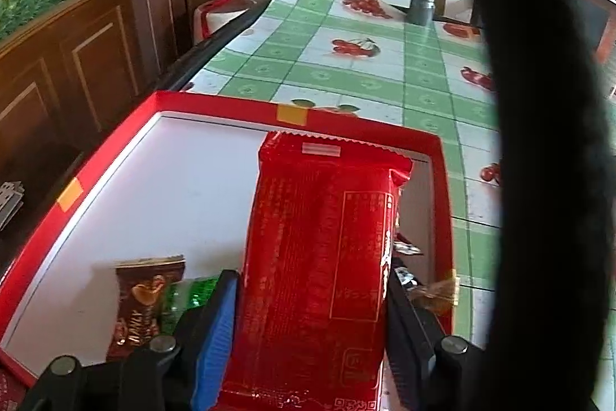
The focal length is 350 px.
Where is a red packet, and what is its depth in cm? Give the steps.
Position in the image: (321, 260)
Edges: (242, 275), (383, 299)
Span in the image = √((383 - 242)² + (299 - 275)²) = 143 px
Actual span ≈ 4.7 cm
Depth = focal length × actual span / span in the image = 350 × 4.7 / 143 = 11.5 cm
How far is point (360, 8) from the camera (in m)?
0.57
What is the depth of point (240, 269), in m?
0.21
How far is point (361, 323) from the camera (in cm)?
9.9
